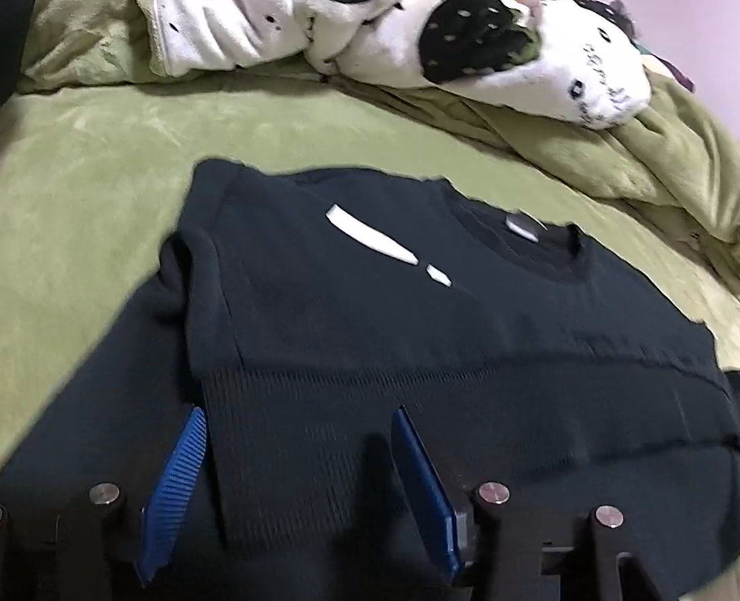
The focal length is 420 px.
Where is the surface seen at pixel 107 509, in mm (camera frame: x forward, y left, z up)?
(61, 49, -41)

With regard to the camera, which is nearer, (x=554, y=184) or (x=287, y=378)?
(x=287, y=378)

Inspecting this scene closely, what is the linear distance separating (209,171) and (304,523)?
0.201 metres

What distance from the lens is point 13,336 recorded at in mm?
151

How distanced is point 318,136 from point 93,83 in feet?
0.865

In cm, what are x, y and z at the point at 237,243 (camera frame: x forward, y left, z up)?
(19.3, 6.4, 2.8)

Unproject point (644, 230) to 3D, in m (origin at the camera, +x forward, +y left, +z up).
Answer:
(0.540, -0.437, 0.108)

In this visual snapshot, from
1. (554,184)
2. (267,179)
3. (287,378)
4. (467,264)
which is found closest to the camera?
(287,378)

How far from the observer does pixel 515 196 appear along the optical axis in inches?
16.85

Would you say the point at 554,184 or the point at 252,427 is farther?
the point at 554,184

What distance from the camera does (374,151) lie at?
387 mm

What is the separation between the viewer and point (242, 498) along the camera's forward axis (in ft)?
0.374

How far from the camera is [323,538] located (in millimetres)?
116

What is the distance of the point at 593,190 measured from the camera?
50.6 cm

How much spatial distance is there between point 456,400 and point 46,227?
0.846 feet

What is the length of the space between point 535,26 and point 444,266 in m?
0.377

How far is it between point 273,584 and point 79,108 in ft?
1.397

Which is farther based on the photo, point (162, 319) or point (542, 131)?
point (542, 131)

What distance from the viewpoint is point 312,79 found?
0.482 m

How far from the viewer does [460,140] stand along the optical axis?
0.486m

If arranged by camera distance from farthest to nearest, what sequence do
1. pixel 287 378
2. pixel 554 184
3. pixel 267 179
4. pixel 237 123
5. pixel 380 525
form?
pixel 554 184, pixel 237 123, pixel 267 179, pixel 287 378, pixel 380 525

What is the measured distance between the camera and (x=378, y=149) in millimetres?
395

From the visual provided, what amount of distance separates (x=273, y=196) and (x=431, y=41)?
0.325 m
